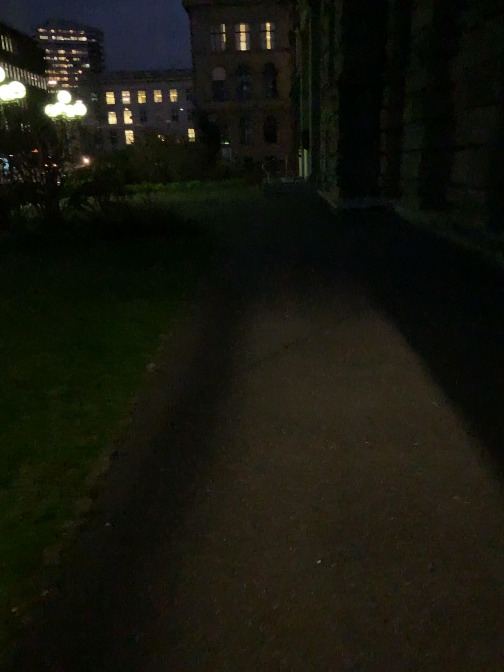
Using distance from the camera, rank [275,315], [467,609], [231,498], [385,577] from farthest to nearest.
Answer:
1. [275,315]
2. [231,498]
3. [385,577]
4. [467,609]

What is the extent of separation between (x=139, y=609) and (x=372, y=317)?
3388 mm

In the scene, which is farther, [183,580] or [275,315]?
[275,315]

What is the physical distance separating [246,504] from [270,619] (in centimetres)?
61

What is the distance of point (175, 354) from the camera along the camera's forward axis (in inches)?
161

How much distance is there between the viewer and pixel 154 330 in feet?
15.2

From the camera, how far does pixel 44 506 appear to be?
92.7 inches

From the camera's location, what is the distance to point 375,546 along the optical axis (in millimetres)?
2045

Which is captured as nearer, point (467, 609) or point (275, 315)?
point (467, 609)

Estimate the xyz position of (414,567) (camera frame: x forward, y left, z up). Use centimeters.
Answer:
(194, -57, -83)

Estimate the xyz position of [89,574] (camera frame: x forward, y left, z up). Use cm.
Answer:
(199, 58, -88)

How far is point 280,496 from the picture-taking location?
2.37 metres

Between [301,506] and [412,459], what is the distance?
63cm

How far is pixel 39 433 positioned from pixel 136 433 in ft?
1.70

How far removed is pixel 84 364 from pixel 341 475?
84.6 inches

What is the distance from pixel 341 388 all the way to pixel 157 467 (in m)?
1.26

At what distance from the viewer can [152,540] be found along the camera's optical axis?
2.14 meters

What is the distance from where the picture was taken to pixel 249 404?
10.6 feet

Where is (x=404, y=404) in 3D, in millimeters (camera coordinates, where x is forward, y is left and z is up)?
(3129, -862, -425)

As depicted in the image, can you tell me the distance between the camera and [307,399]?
3262 millimetres

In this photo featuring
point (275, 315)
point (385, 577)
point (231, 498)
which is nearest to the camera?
point (385, 577)

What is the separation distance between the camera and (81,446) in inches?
112

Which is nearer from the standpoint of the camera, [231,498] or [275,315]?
[231,498]
